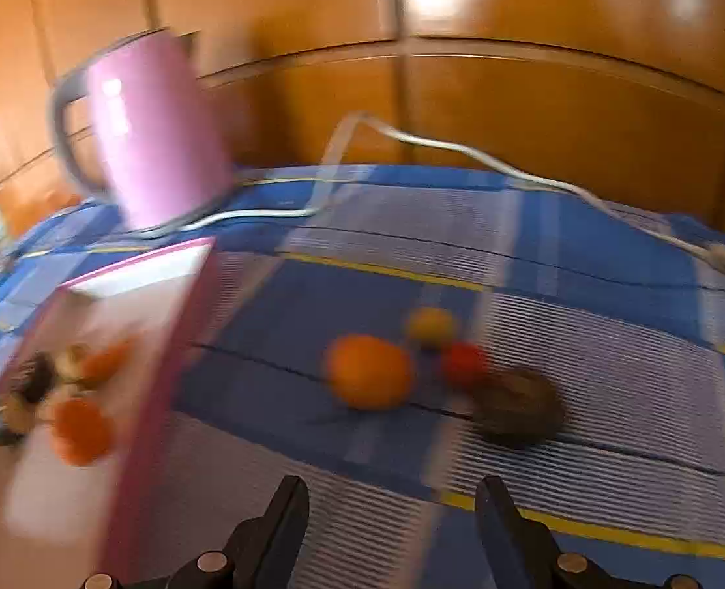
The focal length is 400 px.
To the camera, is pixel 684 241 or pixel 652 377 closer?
pixel 652 377

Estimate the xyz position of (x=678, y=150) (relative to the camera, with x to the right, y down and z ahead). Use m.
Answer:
(0.331, -0.181, 0.317)

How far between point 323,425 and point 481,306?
0.128m

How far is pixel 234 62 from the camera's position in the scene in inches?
18.56

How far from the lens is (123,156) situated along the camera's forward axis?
14.40 inches

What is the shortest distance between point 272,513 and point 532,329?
198 millimetres

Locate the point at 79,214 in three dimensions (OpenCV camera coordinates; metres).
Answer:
(-0.577, -0.198, 0.666)

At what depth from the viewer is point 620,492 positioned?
0.139 metres

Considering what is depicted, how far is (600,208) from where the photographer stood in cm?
33.6

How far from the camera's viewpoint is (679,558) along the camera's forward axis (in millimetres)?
105

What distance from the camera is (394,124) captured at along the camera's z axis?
1.489ft

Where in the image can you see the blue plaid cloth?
(628, 249)

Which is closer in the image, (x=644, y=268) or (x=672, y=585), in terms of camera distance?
(x=672, y=585)

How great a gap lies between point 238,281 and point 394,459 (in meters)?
0.194

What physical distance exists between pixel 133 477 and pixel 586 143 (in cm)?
48.2

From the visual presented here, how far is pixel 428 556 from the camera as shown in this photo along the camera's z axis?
132 mm

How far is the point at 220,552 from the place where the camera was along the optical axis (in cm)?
6.9

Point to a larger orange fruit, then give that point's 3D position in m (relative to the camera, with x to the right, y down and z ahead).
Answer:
(371, 373), at (0.004, 0.036, 0.183)

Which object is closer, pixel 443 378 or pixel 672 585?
pixel 672 585
